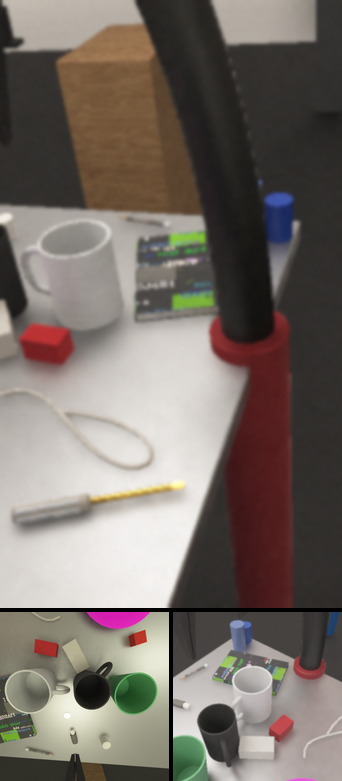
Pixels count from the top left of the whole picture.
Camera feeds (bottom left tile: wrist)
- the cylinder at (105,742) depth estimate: 13.8 in
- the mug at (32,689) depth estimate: 12.5 in
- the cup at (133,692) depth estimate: 12.7 in
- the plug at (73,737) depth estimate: 14.1 in
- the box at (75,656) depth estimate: 11.0 in
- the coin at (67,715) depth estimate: 13.8 in
